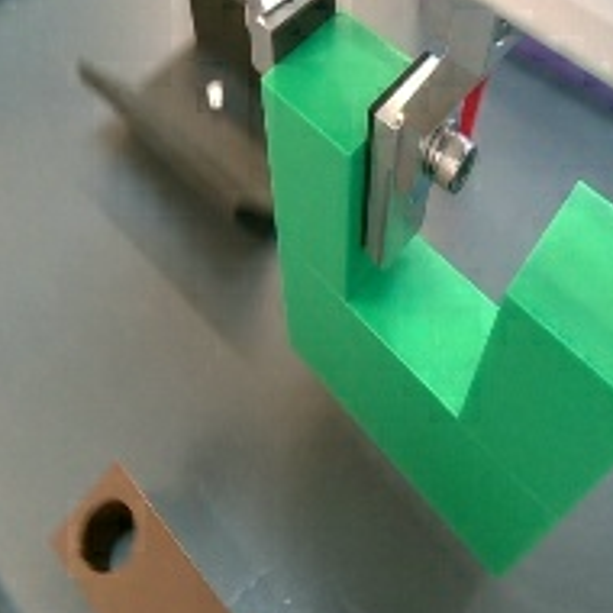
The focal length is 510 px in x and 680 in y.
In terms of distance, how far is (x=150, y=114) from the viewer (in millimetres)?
268

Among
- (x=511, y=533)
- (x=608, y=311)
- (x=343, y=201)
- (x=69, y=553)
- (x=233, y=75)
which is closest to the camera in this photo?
(x=608, y=311)

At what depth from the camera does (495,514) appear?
14.9 cm

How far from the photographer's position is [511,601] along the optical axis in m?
0.192

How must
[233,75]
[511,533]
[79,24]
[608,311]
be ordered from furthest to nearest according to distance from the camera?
1. [79,24]
2. [233,75]
3. [511,533]
4. [608,311]

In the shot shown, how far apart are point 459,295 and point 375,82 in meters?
0.056

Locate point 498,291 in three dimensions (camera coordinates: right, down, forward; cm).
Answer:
(9.9, -0.6, 25.6)

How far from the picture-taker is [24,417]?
229 mm

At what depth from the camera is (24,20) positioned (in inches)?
13.87

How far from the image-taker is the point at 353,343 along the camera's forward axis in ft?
0.527

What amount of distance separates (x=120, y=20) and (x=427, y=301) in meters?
0.299

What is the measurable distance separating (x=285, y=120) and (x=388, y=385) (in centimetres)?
6.9

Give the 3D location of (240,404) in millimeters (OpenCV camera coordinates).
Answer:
(-30, 33, 229)

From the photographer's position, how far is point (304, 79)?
0.122 meters

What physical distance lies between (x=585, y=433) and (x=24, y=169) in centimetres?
30.3

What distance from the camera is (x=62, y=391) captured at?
23.3 centimetres

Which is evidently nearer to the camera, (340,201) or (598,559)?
(340,201)

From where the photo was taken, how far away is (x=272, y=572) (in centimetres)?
19.9

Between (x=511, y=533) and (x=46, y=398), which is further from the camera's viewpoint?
(x=46, y=398)

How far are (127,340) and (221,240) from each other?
0.200 ft

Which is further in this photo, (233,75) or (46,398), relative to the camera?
(233,75)

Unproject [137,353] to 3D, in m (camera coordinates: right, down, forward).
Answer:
(-0.080, 0.017, 0.241)

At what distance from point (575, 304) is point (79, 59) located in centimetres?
33.6
